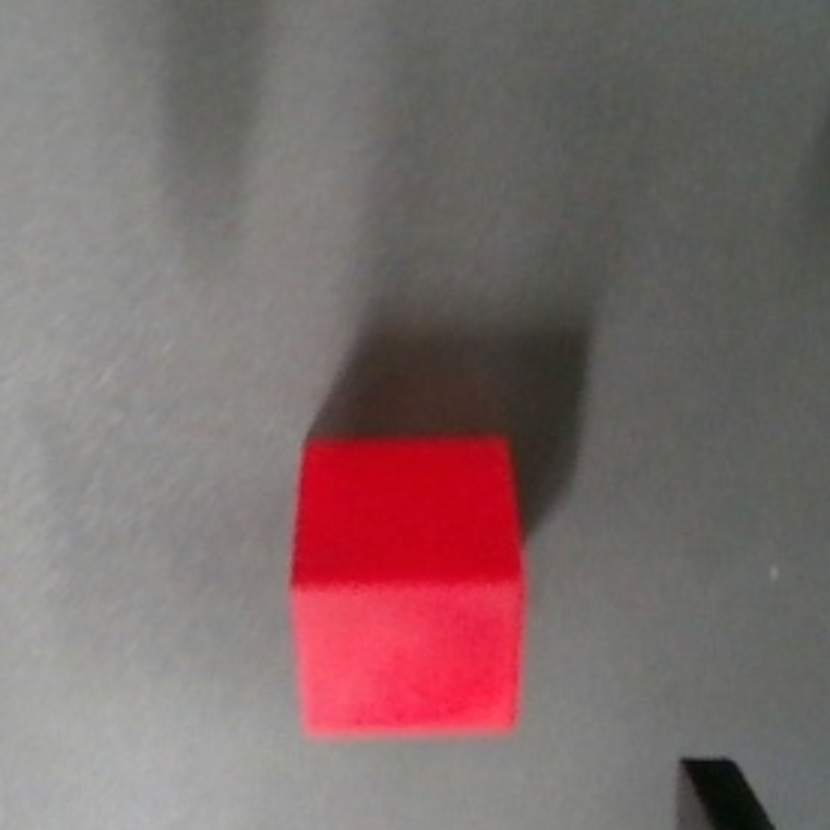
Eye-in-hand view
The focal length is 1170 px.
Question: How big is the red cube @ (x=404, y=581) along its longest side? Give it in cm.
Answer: 4.7 cm or so.

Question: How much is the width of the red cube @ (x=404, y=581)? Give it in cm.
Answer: Somewhere near 3.3 cm.

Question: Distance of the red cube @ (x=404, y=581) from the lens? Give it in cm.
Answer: Maybe 16.6 cm.

